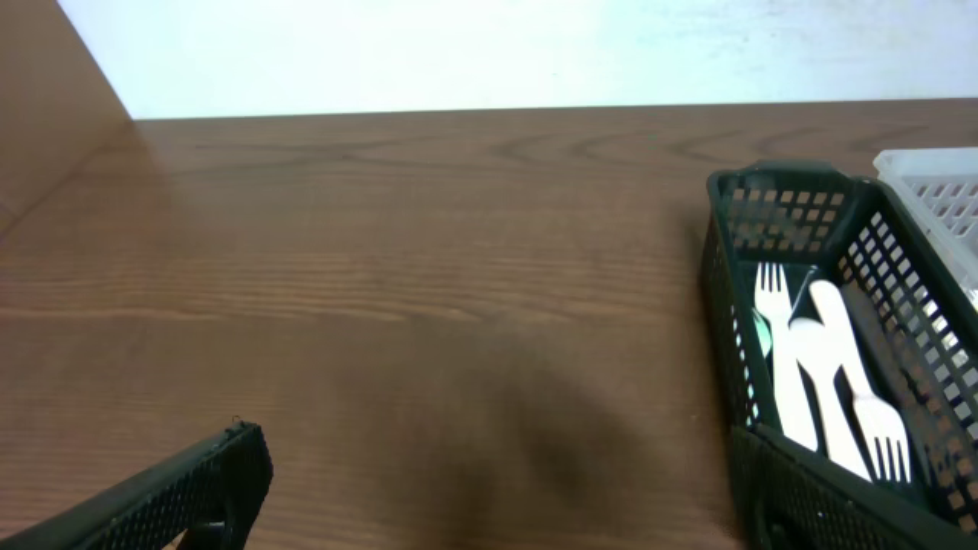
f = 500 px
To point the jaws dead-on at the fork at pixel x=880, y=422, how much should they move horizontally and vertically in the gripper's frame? In the gripper frame, pointing the fingers straight at the fork at pixel x=880, y=422 calls for a shift of 9.8 inches to the right and 5.9 inches down.
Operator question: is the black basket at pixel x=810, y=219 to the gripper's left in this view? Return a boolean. False
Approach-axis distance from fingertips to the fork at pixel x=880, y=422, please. 6.7 inches more.
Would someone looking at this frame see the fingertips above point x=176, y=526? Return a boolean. True.
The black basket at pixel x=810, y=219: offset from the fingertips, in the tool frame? Using the gripper's own axes, the move from the fingertips to the black basket at pixel x=810, y=219 is 9.9 inches to the right, 2.3 inches down and 11.8 inches forward.
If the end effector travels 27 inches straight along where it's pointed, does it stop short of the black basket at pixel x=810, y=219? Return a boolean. False
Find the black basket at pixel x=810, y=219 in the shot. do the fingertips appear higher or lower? The fingertips are lower in the shot.
